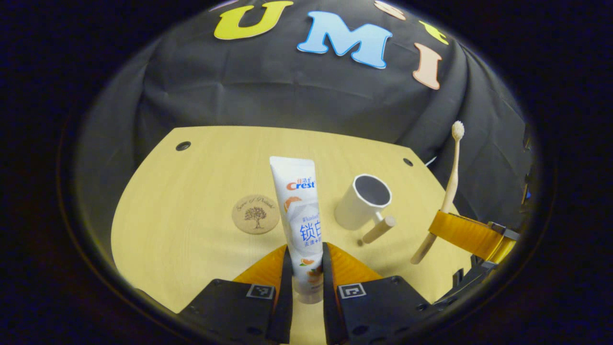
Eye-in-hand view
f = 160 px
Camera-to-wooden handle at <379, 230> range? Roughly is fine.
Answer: 8 inches
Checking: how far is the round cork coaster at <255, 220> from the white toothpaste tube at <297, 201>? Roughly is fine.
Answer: 8 inches
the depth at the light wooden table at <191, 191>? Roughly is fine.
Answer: 11 inches
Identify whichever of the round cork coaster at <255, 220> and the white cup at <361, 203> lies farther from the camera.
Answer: the round cork coaster
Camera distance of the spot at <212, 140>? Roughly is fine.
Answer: 18 inches
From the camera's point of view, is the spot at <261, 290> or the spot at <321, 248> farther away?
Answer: the spot at <321, 248>
